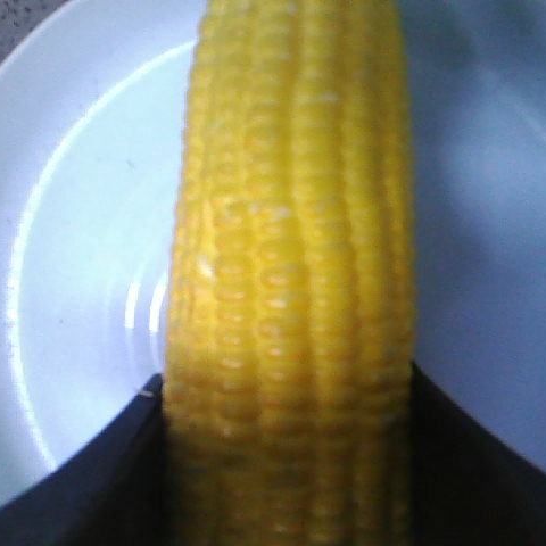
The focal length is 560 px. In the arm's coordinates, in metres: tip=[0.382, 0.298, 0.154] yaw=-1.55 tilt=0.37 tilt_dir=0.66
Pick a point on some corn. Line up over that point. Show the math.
Corn: pixel (288, 349)
Spot straight below the gripper: (290, 413)
Offset right in the picture ≈ 0.007 m
Offset up in the picture ≈ 0.020 m
Picture right, in the arm's axes = (cos(yaw), sin(yaw)) = (cos(-1.55), sin(-1.55)) = (0.021, -1.000)
Picture up, in the arm's axes = (-sin(yaw), cos(yaw)) = (1.000, 0.021)
Move = offset right × picture right + offset up × picture up = 0.007 × (0.021, -1.000) + 0.020 × (1.000, 0.021) = (0.020, -0.007) m
New position = tip + move = (0.382, 0.298) + (0.020, -0.007) = (0.402, 0.291) m
Distance to move = √(0.020² + (-0.007)²) = 0.021 m
Lined up to begin with (within 0.02 m)? 0.021 ≥ 0.02, so no
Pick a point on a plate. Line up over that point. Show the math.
Plate: pixel (46, 232)
Spot straight below the gripper: (290, 413)
Offset right in the picture ≈ -0.068 m
Offset up in the picture ≈ 0.038 m
Picture right, in the arm's axes = (cos(yaw), sin(yaw)) = (cos(-1.55), sin(-1.55)) = (0.021, -1.000)
Picture up, in the arm's axes = (-sin(yaw), cos(yaw)) = (1.000, 0.021)
Move = offset right × picture right + offset up × picture up = -0.068 × (0.021, -1.000) + 0.038 × (1.000, 0.021) = (0.037, 0.069) m
New position = tip + move = (0.382, 0.298) + (0.037, 0.069) = (0.419, 0.367) m
Distance to move = √(0.037² + 0.069²) = 0.078 m
Lined up to begin with (within 0.02 m)? 0.078 ≥ 0.02, so no
